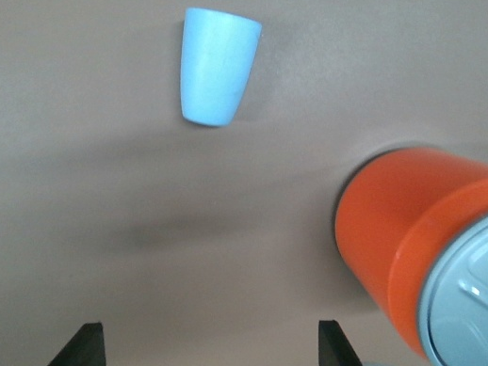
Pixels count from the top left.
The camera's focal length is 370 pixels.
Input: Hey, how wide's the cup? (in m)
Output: approximately 0.069 m
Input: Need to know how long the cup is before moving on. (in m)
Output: approximately 0.108 m
